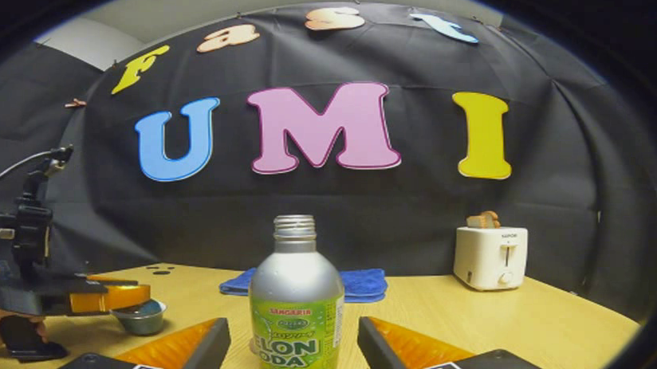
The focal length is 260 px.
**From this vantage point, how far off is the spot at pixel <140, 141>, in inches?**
The camera is separated from the spot at pixel <140, 141> by 29.9in.

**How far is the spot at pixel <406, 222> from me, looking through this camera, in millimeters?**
From where the picture was taken, the spot at pixel <406, 222> is about 755mm away.

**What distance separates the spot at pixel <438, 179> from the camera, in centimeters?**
In camera coordinates, the spot at pixel <438, 179> has a depth of 75.4cm.

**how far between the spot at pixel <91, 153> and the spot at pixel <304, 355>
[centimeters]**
The distance of the spot at pixel <91, 153> from the spot at pixel <304, 355> is about 122.8cm.

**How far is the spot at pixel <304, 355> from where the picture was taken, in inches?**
The camera sees the spot at pixel <304, 355> at a depth of 6.7in.

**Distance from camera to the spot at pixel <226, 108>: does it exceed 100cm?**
no

